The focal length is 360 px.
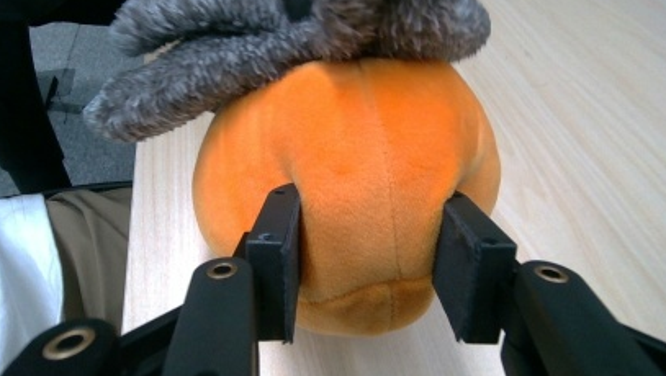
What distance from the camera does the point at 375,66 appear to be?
94 mm

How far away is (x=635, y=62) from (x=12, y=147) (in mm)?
644

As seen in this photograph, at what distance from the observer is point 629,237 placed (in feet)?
0.737

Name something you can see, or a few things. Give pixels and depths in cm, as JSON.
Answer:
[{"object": "orange ball", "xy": [367, 136], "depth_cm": 8.5}, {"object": "grey fabric", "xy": [269, 28], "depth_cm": 11.2}]

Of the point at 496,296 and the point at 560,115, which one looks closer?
the point at 496,296

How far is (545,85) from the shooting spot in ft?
1.023

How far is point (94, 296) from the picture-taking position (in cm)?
25.4

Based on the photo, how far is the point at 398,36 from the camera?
0.301 ft

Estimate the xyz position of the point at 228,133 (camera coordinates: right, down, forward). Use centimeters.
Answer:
(-3.2, -1.7, 10.9)

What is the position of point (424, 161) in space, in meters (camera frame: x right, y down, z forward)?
(0.022, -0.007, 0.086)

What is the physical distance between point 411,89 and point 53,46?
1.645 meters

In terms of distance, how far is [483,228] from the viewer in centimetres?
7.6

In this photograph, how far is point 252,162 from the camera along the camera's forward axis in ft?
0.322

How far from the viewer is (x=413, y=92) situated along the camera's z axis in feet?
0.298

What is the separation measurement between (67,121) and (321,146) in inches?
50.81

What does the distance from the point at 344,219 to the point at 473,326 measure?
36 millimetres

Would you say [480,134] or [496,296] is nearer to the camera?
[496,296]

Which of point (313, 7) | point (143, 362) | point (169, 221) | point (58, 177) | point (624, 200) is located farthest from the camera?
point (58, 177)
